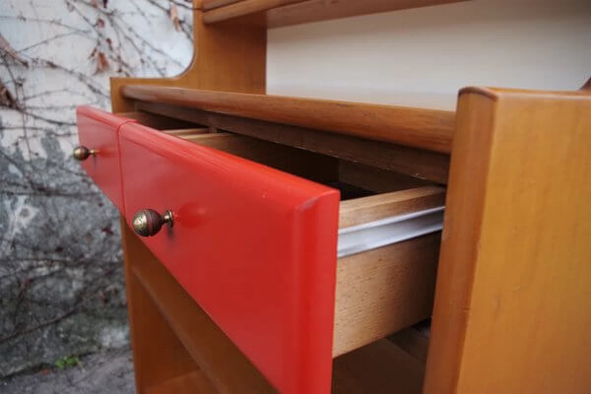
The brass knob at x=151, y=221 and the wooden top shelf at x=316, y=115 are 0.233 m apart.
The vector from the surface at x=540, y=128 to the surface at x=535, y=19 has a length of 0.476 m.
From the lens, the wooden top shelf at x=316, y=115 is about 0.780 m away.
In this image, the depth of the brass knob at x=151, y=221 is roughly 0.812 m.
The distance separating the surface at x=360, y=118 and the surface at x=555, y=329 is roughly 0.302 m.
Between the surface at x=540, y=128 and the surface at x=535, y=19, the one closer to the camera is the surface at x=540, y=128.
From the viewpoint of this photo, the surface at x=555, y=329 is 0.717 m away.
